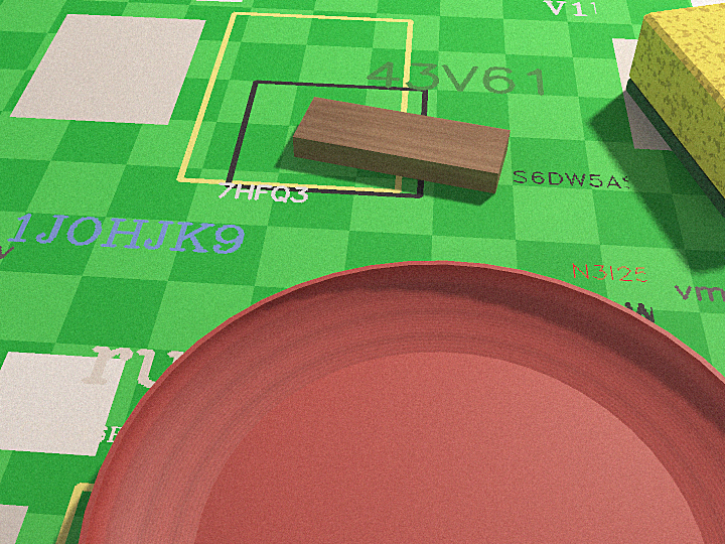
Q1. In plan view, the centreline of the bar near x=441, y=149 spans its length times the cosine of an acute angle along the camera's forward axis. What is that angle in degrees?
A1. 75°

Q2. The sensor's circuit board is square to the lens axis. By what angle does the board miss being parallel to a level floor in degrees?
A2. 44°

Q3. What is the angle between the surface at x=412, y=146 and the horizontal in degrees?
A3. 0°

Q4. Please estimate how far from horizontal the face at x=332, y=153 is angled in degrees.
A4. 90°

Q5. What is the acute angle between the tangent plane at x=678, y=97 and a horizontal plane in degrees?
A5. 90°

